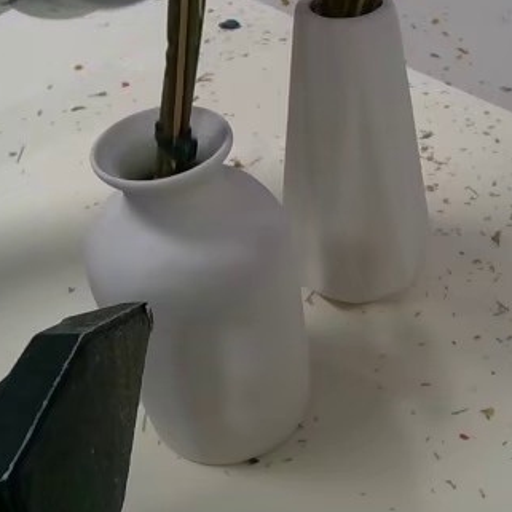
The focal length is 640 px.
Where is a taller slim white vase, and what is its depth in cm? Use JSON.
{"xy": [353, 173], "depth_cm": 27.6}
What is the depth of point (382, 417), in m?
0.276
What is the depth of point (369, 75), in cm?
25.3
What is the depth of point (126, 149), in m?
0.211
